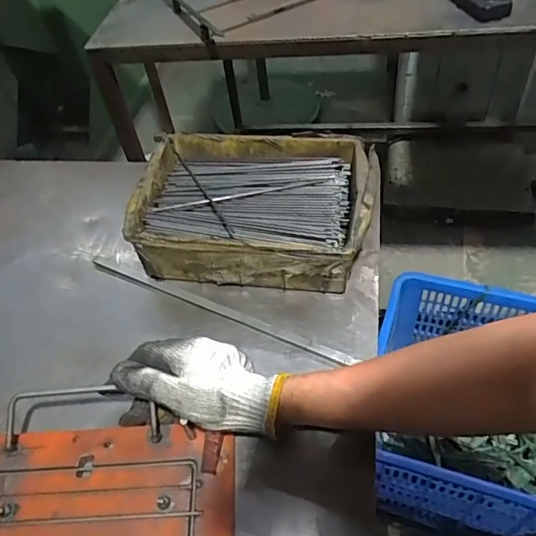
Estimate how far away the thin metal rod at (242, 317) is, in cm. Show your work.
Edges: (93, 259), (351, 363)
Actual size ≈ 29.7 cm
Apparent size = √((351 − 93)² + (363 − 259)²) = 278 px
Focal length ≈ 490 px
Depth = focal length × actual size / apparent size = 490 × 29.7 / 278 = 52.3 cm
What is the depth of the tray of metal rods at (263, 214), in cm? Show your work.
Edges: (128, 201), (370, 220)
Actual size ≈ 27.8 cm
Apparent size = √((370 − 128)² + (220 − 201)²) = 243 px
Depth = focal length × actual size / apparent size = 490 × 27.8 / 243 = 56.1 cm
